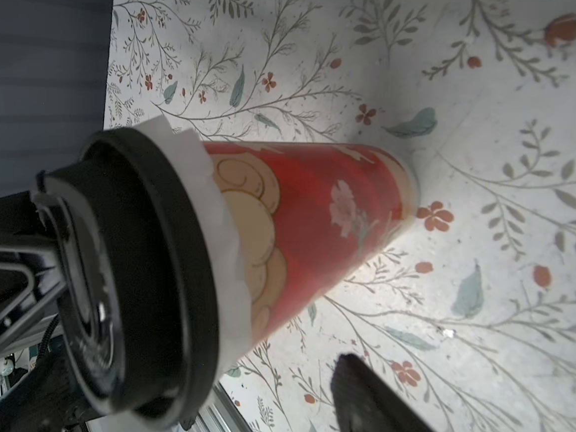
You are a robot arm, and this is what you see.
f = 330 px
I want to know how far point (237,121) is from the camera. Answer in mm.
297mm
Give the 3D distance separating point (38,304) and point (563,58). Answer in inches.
9.1in
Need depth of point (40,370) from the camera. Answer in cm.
7.8cm
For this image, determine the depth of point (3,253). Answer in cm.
10.1cm
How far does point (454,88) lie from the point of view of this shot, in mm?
198mm
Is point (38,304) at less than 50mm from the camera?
Nope
